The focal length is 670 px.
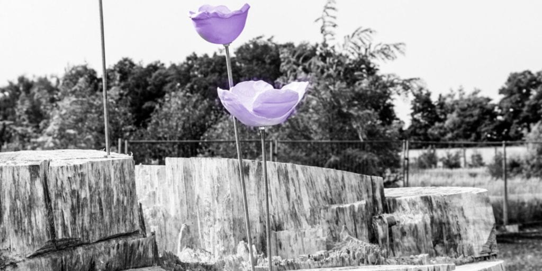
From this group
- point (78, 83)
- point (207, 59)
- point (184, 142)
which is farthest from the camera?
point (207, 59)

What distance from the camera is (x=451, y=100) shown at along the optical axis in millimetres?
24859

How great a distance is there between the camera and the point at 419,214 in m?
4.32

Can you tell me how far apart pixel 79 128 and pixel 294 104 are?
1209 centimetres

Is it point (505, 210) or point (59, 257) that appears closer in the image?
point (59, 257)

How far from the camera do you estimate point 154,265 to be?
3.48 metres

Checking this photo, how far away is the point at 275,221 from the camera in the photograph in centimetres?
391

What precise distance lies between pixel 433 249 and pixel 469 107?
2032 cm

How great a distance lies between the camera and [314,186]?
13.1 feet

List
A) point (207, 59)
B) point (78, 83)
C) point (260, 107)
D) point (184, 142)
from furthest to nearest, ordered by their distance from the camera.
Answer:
point (207, 59), point (78, 83), point (184, 142), point (260, 107)

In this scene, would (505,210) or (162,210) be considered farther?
(505,210)

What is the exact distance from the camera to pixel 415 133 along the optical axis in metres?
22.0

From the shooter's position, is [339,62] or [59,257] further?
[339,62]

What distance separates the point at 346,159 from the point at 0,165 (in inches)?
312

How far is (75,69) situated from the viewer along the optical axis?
1956 centimetres

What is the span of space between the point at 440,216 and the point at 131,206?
6.60ft

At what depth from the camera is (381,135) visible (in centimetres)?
1169

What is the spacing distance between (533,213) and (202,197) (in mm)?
10096

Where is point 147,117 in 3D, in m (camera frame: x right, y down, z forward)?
(-4.47, -0.64, 24.34)

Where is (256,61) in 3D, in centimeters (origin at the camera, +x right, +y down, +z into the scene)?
(-49, -249, 2256)

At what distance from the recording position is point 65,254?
3168 millimetres

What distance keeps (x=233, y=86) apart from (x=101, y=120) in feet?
38.5

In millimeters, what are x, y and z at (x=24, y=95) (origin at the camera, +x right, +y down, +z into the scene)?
(-10547, -1707, 28750)
